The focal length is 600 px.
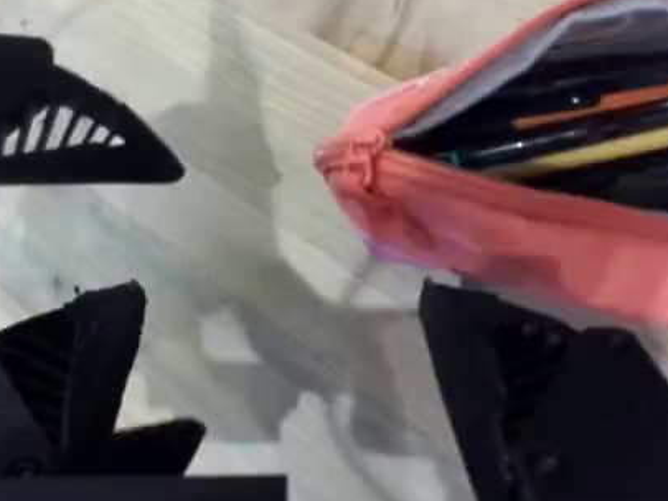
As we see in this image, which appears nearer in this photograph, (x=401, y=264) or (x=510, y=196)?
(x=510, y=196)

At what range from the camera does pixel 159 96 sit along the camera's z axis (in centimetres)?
33.3

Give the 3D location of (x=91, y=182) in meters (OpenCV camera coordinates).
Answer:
(-0.087, -0.025, 0.210)

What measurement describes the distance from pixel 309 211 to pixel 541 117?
11.9 cm

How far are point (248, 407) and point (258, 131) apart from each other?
150 millimetres

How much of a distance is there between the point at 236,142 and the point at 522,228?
0.171 m

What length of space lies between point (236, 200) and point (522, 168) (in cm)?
14.8

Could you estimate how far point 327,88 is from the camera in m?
0.305

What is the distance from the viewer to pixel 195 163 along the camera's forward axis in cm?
32.8

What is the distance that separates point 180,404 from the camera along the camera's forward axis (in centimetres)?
33.9

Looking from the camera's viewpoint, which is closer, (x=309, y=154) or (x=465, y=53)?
(x=465, y=53)

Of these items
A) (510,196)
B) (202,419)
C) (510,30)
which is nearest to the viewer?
(510,196)

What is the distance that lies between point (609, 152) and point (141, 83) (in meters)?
0.241

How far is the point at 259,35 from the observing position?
0.314 metres

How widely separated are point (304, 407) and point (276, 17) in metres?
0.204

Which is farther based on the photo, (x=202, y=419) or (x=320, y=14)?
(x=202, y=419)

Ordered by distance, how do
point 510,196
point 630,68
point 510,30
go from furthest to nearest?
point 510,30, point 630,68, point 510,196

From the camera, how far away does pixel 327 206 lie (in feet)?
1.011

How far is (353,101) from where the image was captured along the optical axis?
30.2 cm

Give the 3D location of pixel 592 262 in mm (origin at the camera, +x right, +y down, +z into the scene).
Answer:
(84, 4, 206)

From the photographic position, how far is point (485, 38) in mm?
283

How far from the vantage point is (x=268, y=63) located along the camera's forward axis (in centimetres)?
31.3

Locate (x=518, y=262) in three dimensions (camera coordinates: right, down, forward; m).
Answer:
(0.062, 0.004, 0.212)
